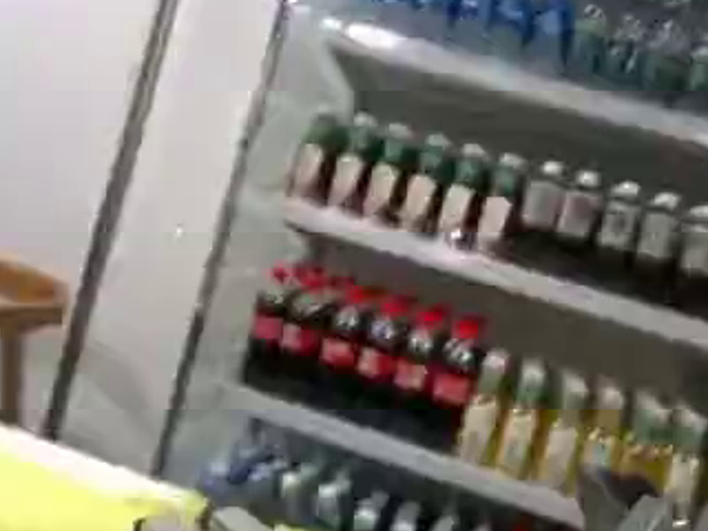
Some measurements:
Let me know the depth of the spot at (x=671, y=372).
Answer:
~1.53 m.
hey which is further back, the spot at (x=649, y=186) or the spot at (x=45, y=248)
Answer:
The spot at (x=45, y=248).
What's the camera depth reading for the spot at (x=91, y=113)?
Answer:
~2.15 m.
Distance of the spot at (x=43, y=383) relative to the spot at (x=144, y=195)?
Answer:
~0.60 m.
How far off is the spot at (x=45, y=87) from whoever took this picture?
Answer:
~2.20 m.
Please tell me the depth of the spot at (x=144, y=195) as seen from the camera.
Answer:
~2.09 m.
